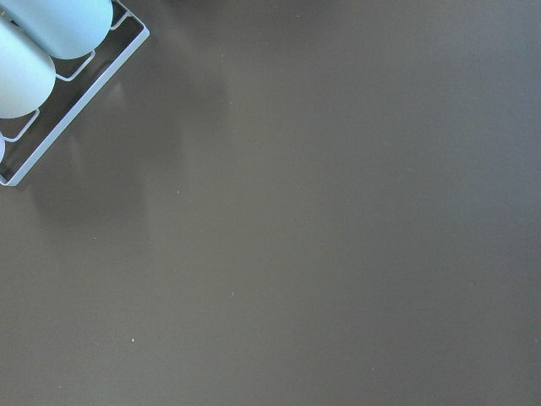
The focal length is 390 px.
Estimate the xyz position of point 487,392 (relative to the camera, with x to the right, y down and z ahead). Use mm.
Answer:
(227, 196, 410)

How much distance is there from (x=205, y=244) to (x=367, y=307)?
184mm

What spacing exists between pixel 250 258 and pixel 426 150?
0.219 meters

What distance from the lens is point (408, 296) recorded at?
1.358ft

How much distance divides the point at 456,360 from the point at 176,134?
1.251ft

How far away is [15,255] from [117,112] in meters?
0.191

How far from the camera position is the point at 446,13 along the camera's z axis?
0.419 metres

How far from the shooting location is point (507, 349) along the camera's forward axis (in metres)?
0.410

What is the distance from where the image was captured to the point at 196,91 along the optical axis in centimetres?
42.5

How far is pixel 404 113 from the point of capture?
41.8cm

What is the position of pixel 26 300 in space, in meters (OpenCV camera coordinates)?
(-0.265, 0.104, 0.426)

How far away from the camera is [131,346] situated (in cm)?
42.2

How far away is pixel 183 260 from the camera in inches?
16.60

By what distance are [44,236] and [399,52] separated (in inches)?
16.96

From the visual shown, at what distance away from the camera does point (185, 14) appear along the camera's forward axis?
42.7 cm

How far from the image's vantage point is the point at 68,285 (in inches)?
16.73

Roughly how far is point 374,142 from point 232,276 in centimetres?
20.8

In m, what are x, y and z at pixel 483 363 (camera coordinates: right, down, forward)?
(0.222, 0.165, 0.410)
